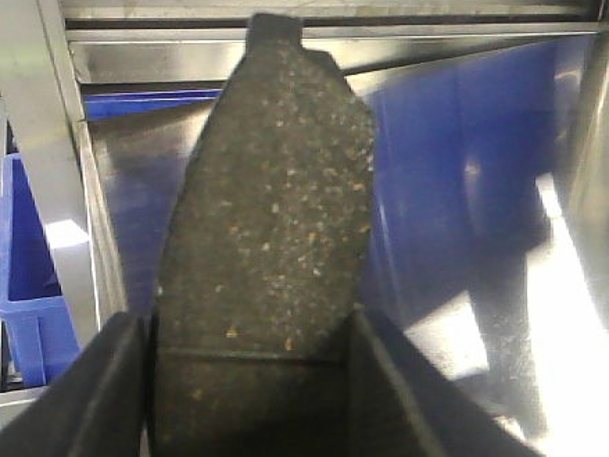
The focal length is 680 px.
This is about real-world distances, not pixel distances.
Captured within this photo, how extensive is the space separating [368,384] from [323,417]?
1.5 cm

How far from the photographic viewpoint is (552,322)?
0.415m

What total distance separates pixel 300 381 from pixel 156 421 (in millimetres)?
24

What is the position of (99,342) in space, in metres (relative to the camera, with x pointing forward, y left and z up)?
(0.107, 0.032, -0.018)

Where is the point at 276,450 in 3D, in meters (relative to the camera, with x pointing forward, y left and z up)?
(0.116, 0.005, -0.037)

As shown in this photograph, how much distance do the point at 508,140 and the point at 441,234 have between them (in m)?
0.139

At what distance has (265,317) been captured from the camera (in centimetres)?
11.3

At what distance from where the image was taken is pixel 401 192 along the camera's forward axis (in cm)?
51.6

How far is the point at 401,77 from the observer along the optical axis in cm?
65.3

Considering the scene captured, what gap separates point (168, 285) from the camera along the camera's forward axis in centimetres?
11.2

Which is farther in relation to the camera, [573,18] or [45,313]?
[45,313]

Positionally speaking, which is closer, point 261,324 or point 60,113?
point 261,324

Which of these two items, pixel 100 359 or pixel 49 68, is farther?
pixel 49 68

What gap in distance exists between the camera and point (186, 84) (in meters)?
0.630

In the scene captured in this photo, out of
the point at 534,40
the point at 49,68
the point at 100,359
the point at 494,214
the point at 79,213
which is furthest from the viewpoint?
the point at 534,40

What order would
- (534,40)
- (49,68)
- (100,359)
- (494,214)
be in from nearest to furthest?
(100,359), (494,214), (49,68), (534,40)

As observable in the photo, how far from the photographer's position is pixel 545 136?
575 mm

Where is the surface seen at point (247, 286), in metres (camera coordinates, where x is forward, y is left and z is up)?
(0.113, 0.009, -0.010)

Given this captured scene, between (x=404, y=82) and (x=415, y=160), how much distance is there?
0.128 metres

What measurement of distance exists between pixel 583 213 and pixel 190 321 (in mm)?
439

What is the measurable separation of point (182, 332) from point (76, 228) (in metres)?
0.589

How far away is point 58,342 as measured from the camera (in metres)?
0.871

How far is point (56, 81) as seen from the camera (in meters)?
0.567
